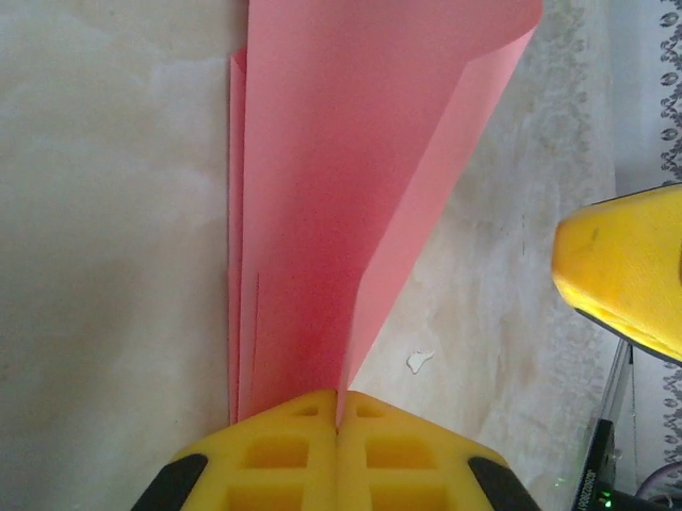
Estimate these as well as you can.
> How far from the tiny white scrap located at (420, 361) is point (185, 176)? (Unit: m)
0.097
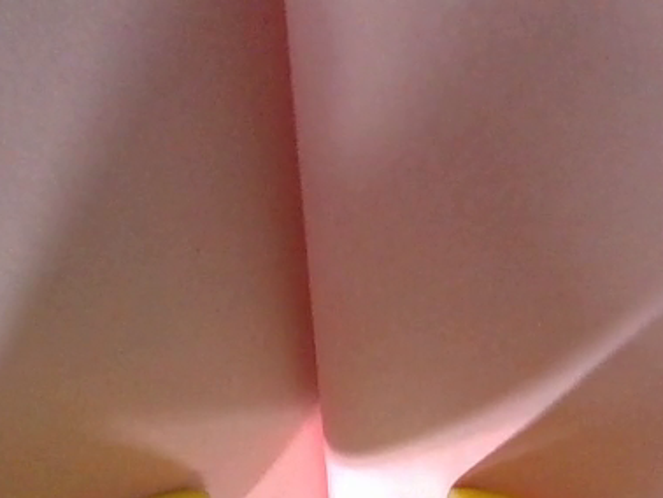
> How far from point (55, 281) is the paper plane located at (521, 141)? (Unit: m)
0.058
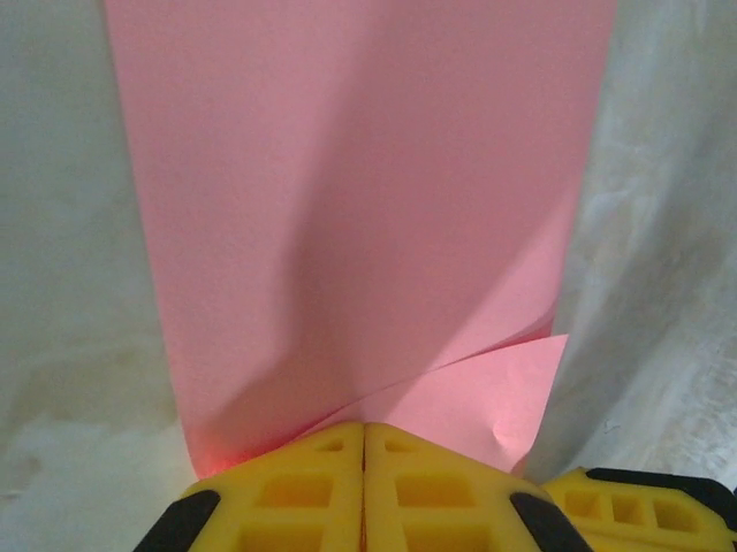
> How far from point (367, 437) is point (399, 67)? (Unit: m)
0.065
